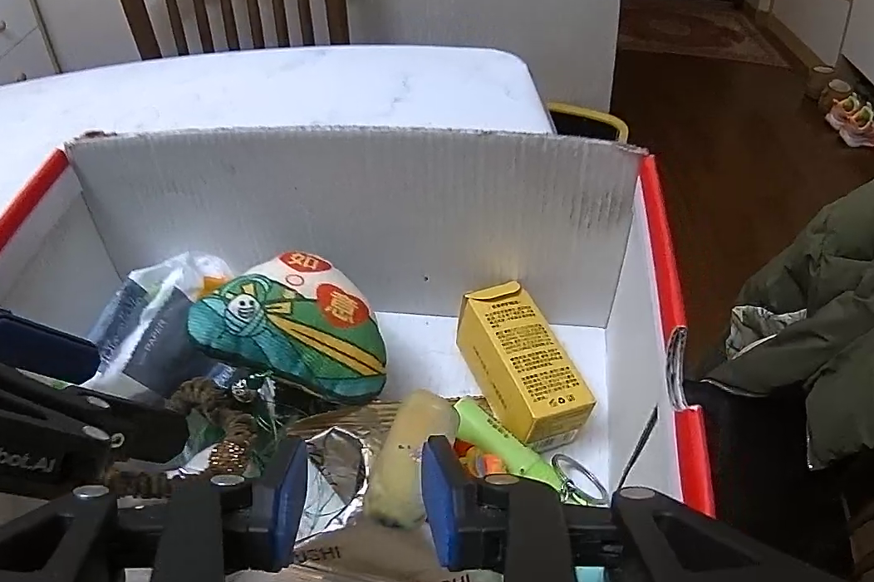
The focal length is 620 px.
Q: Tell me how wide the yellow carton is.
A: ~4.0 centimetres
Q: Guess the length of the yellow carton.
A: ~7.9 centimetres
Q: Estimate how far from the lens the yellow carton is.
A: ~24.8 centimetres
